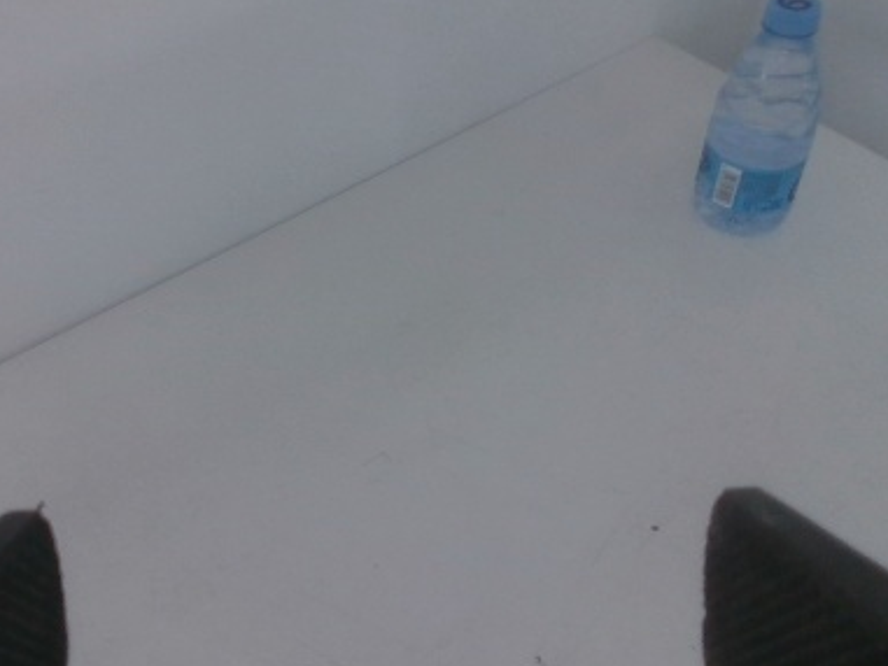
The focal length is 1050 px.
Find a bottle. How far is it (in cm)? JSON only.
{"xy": [763, 115], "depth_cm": 64.6}
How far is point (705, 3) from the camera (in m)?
0.935
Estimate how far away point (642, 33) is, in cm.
90.8
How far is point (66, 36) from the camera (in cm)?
57.5
